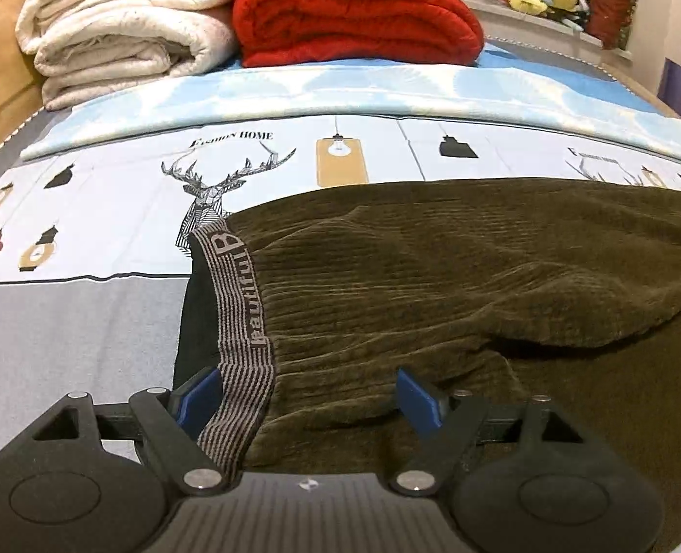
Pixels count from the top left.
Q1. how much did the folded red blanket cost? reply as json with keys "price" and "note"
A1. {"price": null, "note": "can't tell the price from a photo"}

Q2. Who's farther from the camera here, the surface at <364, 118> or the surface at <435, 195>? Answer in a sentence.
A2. The surface at <364, 118>, it's more distant.

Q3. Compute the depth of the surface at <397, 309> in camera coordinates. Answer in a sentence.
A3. I'd say 10.4 in.

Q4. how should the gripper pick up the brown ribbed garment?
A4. pinch a fold of the fabric firmly and lift slowly so it doesn't slip or snag.

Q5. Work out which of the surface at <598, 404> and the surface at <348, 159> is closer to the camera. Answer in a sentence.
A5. The surface at <598, 404> is closest.

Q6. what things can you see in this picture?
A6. a brown corduroy-like garment with a striped waistband, a bed with a deer-print cover, a light blue and white cloth, and folded red and pale patterned bedding, with the gripper in front.

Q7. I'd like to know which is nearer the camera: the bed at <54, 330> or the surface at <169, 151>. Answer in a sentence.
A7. The bed at <54, 330> sits closer.

